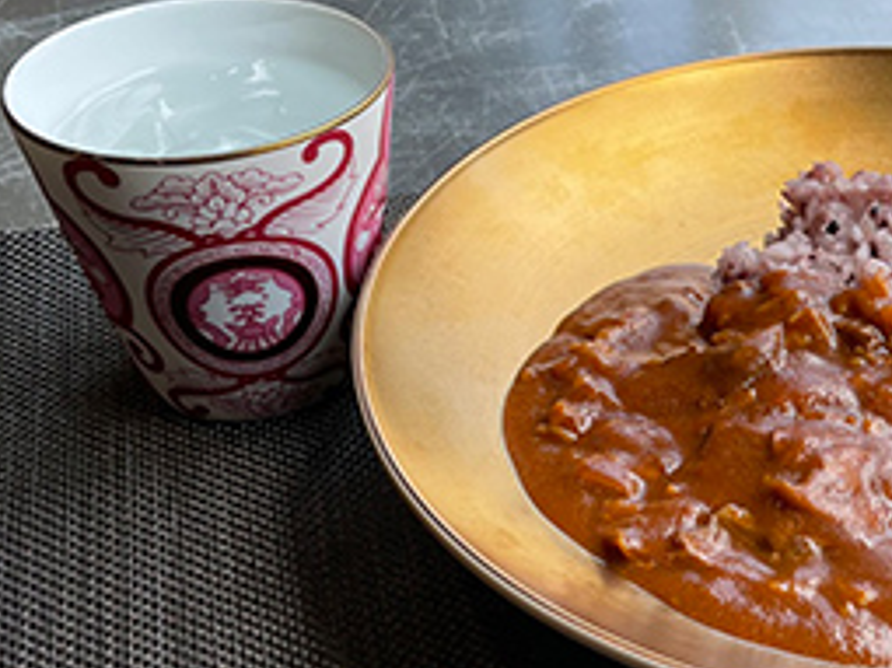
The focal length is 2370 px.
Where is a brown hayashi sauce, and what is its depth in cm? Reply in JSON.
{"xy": [869, 484], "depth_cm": 51.0}
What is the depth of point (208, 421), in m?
0.576
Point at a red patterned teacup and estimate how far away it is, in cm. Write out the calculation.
Pixel: (215, 187)
Opposite edges: (159, 1), (285, 410)
Size in the image = √((285 - 159)² + (410 - 1)²) = 428 px
Real size ≈ 10.0 cm
Distance from the camera = focal length × real size / size in the image = 2370 × 10.0 / 428 = 55.4 cm
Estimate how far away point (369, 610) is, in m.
0.526
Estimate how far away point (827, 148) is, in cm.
64.8
